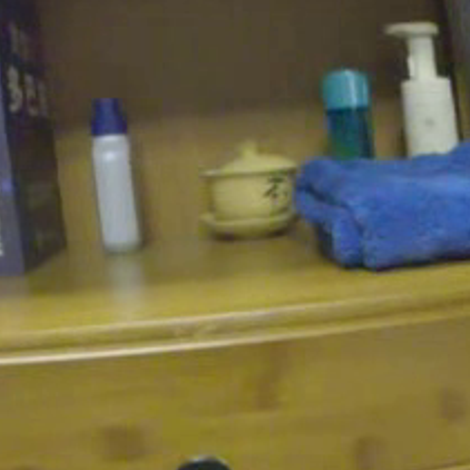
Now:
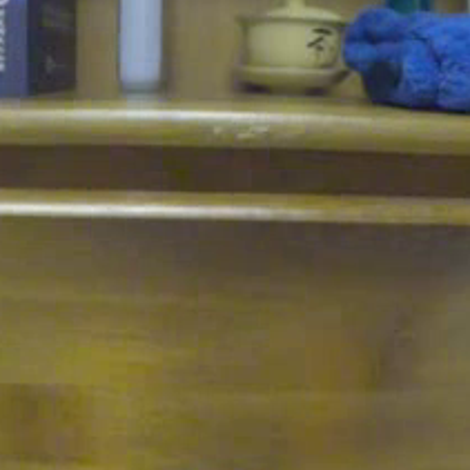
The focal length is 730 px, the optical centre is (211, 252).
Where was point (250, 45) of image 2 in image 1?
[214, 199]
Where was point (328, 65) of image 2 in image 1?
[284, 211]
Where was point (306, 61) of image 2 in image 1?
[264, 210]
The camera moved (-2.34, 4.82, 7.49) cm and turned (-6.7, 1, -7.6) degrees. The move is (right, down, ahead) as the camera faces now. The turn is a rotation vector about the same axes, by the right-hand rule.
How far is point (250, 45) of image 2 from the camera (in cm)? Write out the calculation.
Match in image 1: (214, 199)
Lens distortion: too large to triangulate
Estimated depth ≈ 50.0 cm
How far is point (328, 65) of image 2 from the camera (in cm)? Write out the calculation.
Match in image 1: (284, 211)
Lens distortion: too large to triangulate
Estimated depth ≈ 49.6 cm
